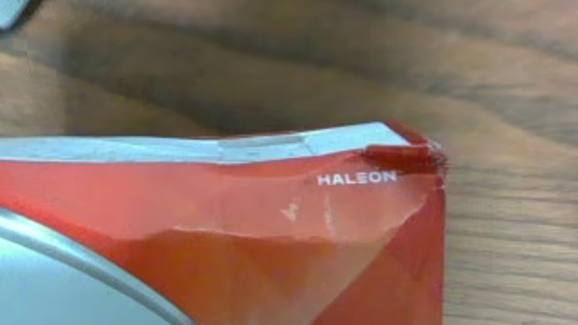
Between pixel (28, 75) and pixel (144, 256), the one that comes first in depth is pixel (144, 256).
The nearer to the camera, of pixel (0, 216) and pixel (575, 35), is pixel (0, 216).
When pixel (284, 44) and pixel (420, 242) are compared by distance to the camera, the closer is pixel (420, 242).
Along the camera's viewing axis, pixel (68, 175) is 6.3 centimetres out.
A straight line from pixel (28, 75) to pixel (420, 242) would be 10.1 centimetres long.
